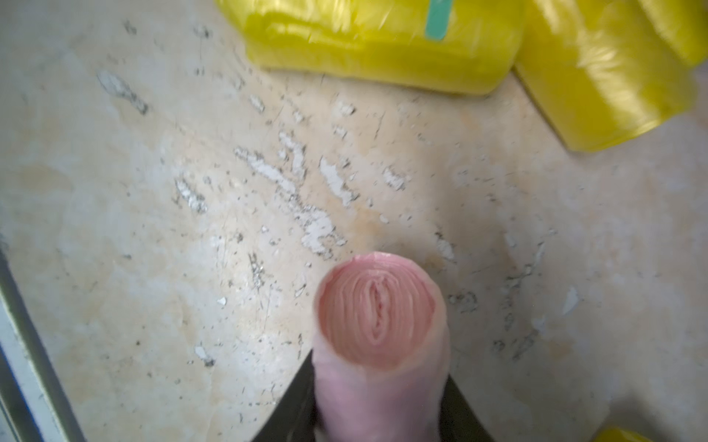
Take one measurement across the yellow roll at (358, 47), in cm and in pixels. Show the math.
Physical size ≈ 12.8 cm
Endpoints: (246, 47), (518, 47)
Size in the image = 518 - 246 = 272 px
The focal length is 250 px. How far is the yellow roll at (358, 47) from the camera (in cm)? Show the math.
Distance from the camera = focal length × physical size / size in the image = 250 × 12.8 / 272 = 11.8 cm
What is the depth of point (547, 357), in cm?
17.3
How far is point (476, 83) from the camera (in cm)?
13.3
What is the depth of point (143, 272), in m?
0.132
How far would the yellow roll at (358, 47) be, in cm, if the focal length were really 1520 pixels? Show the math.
Distance from the camera = focal length × physical size / size in the image = 1520 × 12.8 / 272 = 71.5 cm
